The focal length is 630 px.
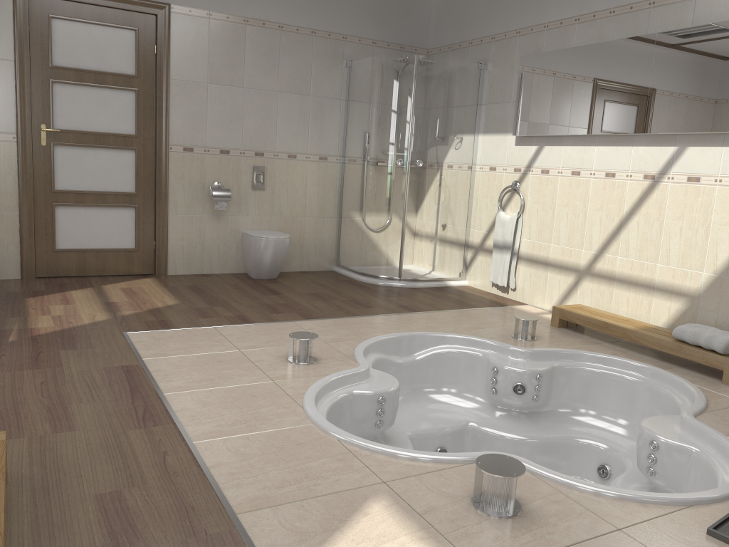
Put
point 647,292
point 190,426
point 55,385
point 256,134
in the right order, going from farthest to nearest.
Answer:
1. point 256,134
2. point 647,292
3. point 55,385
4. point 190,426

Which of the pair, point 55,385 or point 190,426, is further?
point 55,385

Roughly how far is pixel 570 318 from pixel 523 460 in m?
2.14

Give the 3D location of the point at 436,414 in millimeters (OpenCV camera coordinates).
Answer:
(419, 814, 3657)

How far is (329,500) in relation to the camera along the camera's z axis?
6.22 ft

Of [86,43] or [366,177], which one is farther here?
[366,177]

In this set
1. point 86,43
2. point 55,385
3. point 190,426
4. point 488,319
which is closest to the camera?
point 190,426

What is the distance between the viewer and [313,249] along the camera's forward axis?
5844 millimetres

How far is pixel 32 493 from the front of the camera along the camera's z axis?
72.1 inches

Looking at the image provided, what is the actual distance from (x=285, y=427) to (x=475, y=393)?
168cm

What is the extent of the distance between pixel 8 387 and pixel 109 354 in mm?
556

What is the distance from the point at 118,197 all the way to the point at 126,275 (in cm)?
63

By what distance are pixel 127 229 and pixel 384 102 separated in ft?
7.64

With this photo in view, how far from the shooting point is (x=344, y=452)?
2.22 metres

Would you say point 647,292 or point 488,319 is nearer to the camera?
point 647,292

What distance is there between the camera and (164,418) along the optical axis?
7.89ft

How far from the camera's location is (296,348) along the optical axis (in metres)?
3.17

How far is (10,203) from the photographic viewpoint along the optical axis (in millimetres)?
4609

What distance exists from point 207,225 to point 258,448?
135 inches

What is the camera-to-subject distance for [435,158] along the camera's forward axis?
528cm

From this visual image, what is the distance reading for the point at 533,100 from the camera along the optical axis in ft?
15.6

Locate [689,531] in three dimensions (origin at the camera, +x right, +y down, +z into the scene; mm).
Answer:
(951, 755, 1848)

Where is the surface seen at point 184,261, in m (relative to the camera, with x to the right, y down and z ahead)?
(-1.51, -0.10, 5.29)
